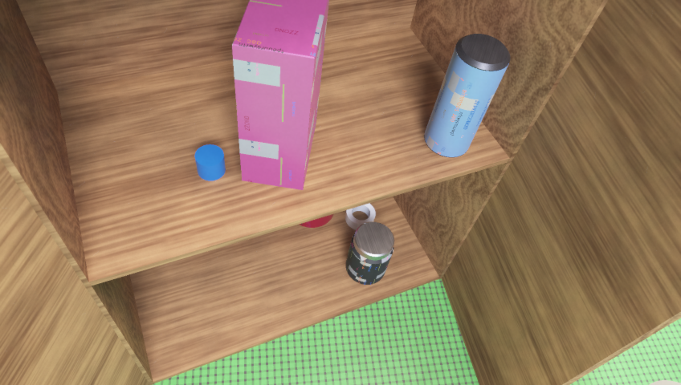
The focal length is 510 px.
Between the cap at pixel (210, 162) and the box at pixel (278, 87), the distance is 13 centimeters.
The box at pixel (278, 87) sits 42 centimeters from the camera.
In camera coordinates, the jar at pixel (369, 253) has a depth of 73 centimeters.
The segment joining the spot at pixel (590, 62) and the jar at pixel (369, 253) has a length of 39 centimeters.
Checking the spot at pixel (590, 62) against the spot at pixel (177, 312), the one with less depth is the spot at pixel (590, 62).
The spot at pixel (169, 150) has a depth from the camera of 54 centimeters.
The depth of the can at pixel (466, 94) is 50 centimeters.
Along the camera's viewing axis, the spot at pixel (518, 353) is 62 centimeters out.
